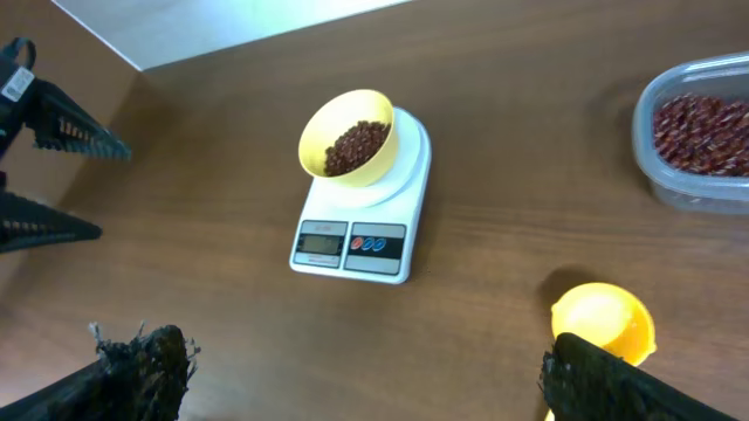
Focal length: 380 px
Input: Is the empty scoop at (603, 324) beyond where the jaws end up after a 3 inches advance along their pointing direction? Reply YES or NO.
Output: YES
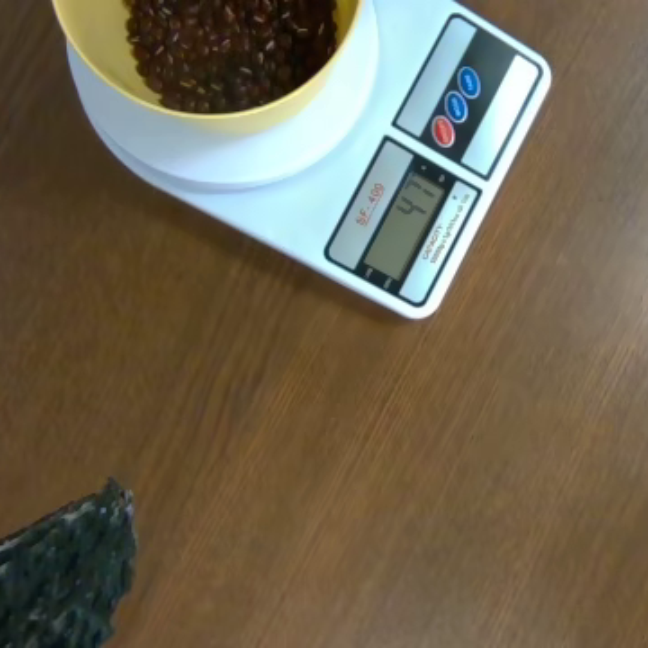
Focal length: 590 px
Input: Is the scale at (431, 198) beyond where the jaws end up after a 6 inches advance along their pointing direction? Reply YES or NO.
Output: YES
